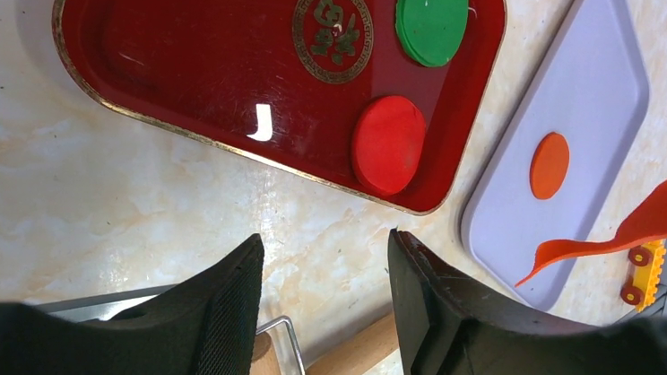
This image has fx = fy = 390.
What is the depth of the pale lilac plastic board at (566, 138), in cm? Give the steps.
Real size ~ 30.8 cm
Endpoints: (498, 280), (628, 11)
Apparent size = sqrt((628 - 498)**2 + (280 - 11)**2) = 299 px
Depth = focal length * real size / apparent size = 390 * 30.8 / 299 = 40.2 cm
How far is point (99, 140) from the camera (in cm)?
16.6
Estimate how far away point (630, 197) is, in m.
0.537
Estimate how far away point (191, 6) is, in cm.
17.5
